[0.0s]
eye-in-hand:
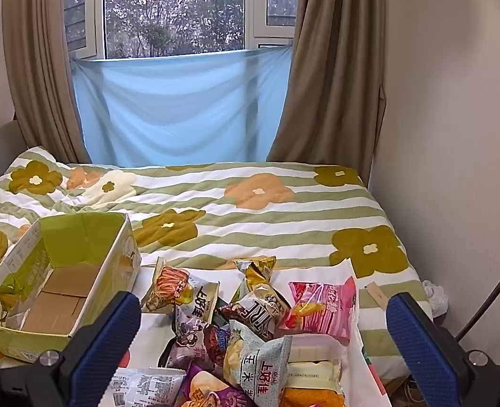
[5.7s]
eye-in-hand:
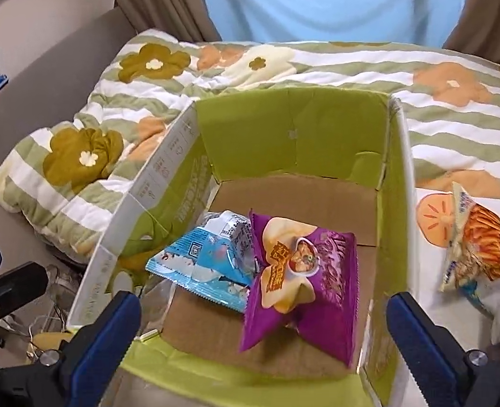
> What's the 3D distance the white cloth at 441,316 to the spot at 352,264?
0.120 m
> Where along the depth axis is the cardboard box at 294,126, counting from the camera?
0.344 m
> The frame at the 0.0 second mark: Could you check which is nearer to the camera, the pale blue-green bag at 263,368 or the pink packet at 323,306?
the pale blue-green bag
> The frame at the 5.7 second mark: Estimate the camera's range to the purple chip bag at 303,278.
0.209 m
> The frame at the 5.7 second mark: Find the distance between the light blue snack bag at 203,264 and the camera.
0.265 m
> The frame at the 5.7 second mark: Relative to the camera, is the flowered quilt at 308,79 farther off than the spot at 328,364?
yes
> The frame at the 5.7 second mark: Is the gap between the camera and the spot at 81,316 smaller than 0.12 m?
no
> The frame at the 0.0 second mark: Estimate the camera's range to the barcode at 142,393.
0.279 m
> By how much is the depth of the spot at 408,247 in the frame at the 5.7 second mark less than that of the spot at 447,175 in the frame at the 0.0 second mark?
0.658 m
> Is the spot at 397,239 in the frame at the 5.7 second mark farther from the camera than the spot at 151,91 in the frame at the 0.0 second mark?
no
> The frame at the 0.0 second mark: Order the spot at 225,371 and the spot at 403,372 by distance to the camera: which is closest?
the spot at 225,371
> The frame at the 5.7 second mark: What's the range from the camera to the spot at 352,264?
0.248 m
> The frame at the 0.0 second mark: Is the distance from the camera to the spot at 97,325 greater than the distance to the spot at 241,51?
no
